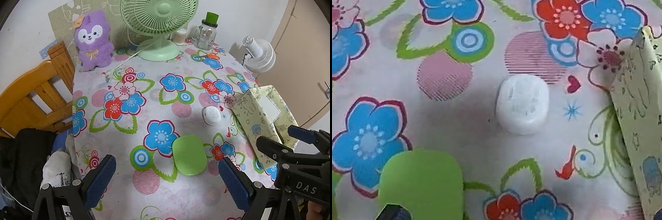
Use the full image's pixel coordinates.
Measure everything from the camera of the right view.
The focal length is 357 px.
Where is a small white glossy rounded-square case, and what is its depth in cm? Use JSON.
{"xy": [523, 103], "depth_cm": 29.7}
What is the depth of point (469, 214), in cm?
27.6
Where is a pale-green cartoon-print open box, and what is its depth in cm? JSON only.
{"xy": [656, 125], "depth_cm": 22.5}
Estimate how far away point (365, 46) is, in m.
0.345
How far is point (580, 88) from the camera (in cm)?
32.7
